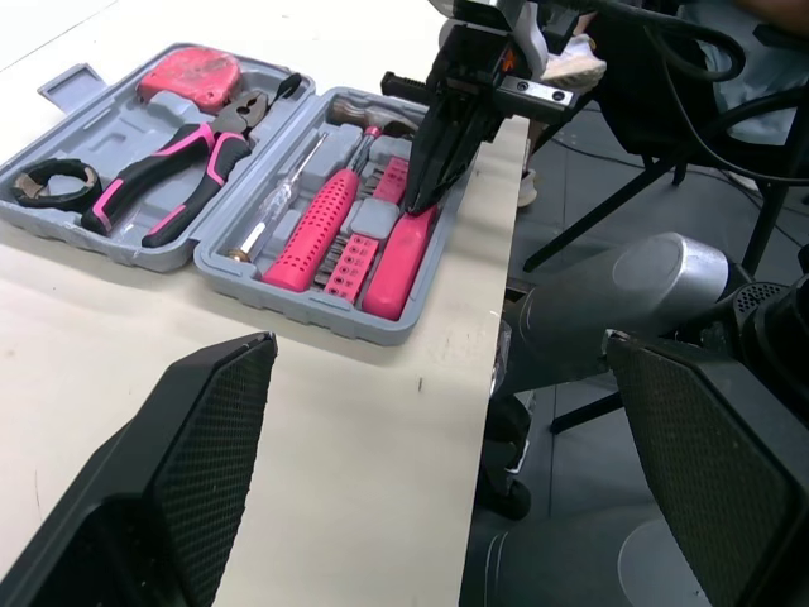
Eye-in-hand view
The width across the smooth pink handle works out to 2.1 cm.
